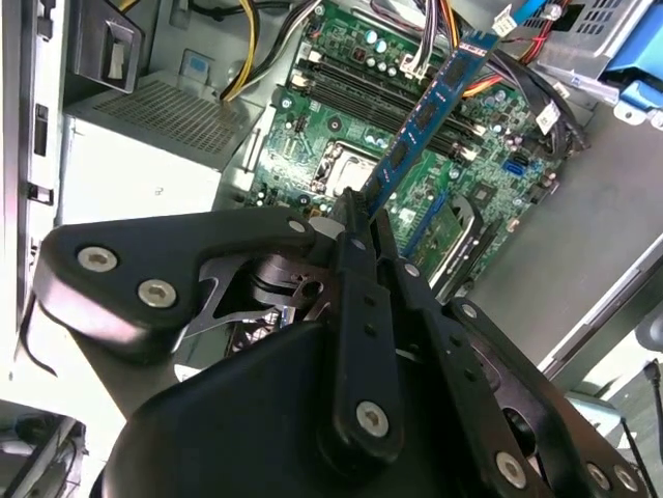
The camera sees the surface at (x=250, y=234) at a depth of 4.0 inches.
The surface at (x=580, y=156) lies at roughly 13.2 inches from the camera.
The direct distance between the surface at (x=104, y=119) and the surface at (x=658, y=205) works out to 13.0 inches.
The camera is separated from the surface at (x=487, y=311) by 15.2 inches.
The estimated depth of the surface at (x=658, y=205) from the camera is 10.1 inches.
